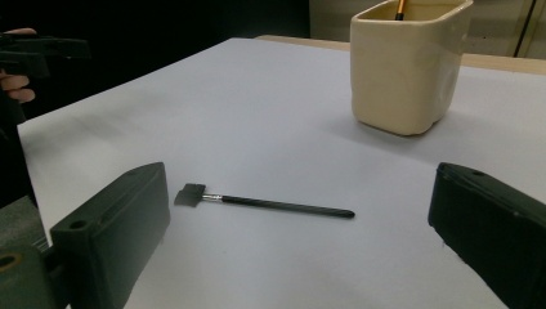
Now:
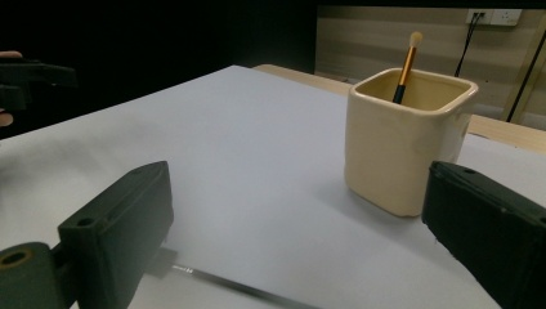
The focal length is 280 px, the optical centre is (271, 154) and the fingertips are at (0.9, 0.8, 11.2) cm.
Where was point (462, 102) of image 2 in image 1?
[458, 12]
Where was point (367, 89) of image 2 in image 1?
[369, 17]
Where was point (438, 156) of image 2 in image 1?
[438, 69]
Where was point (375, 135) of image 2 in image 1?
[379, 56]
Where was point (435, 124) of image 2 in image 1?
[434, 31]
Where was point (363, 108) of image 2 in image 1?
[366, 32]
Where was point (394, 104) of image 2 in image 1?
[395, 21]
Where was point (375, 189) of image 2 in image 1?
[382, 114]
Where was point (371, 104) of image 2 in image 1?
[373, 26]
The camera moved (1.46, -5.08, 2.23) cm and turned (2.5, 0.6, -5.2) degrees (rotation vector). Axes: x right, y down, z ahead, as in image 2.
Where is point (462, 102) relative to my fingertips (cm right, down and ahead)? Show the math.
In image 1: (458, 12)
Lens distortion: small
Corrected for the turn = (458, 12) rotated by (-2.5, -0.6, 5.2) degrees = (461, 45)
Shift in y = 45 - 102 = -57 px
Pixels from centre = 45 - 154 = -109 px
Depth = (focal length × move down - pixels from centre × move ahead) / shift = (280 × (-5.08) - (-109) × 2.23) / (-57) = (-1422.4 - (-243.07)) / (-57) = -1179.33 / (-57) = 20.7 cm
Right of the camera ≈ 14.3 cm
Down from the camera ≈ -3.9 cm
From the fingertips = (right, down, depth) - fingertips = (14.3, -3.9, 20.7) - (0.9, 0.8, 11.2) = (13.4, -4.7, 9.5) cm
Between the fingers? no
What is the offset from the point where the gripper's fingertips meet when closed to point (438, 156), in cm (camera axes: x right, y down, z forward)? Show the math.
In image 1: (438, 69)
Lens distortion: small
Corrected for the turn = (438, 69) rotated by (-2.5, -0.6, 5.2) degrees = (439, 98)
Shift in y = 98 - 156 = -58 px
Pixels from centre = 98 - 154 = -56 px
Depth = (focal length × move down - pixels from centre × move ahead) / shift = (280 × (-5.08) - (-56) × 2.23) / (-58) = (-1422.4 - (-124.88)) / (-58) = -1297.52 / (-58) = 22.4 cm
Right of the camera = (x - centre x) × depth / focal length = (438 - 271) × 22.4 / 280 = 13.4 cm
Down from the camera = (y - centre y) × depth / focal length = (156 - 154) × 22.4 / 280 = 0.2 cm
From the fingertips = (right, down, depth) - fingertips = (13.4, 0.2, 22.4) - (0.9, 0.8, 11.2) = (12.5, -0.6, 11.2) cm
Between the fingers? no
